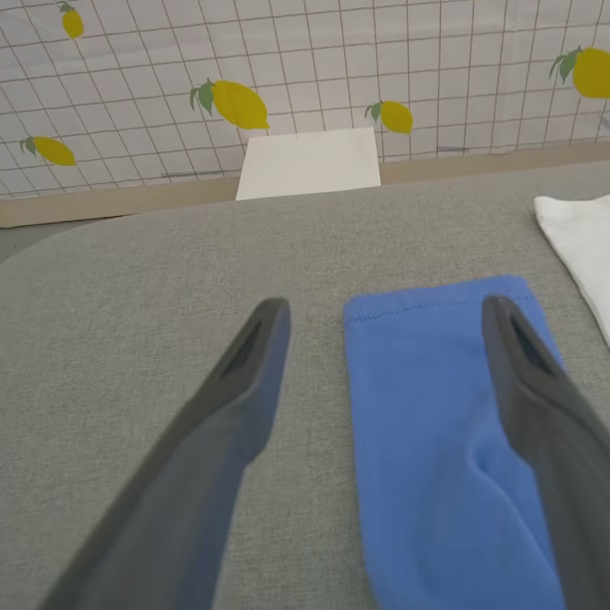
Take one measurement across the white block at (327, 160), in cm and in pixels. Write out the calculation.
Real size ≈ 21.5 cm
Endpoints: (242, 169), (377, 156)
Size in the image = √((377 - 242)² + (169 - 156)²) = 136 px
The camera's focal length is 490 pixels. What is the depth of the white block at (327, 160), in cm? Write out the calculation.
Distance = focal length · real size / size in the image = 490 · 21.5 / 136 = 77.5 cm
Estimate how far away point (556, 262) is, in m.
0.28
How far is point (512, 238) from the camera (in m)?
0.30
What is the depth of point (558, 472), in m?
0.07
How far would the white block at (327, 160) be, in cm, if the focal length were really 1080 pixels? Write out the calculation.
Distance = focal length · real size / size in the image = 1080 · 21.5 / 136 = 170.7 cm
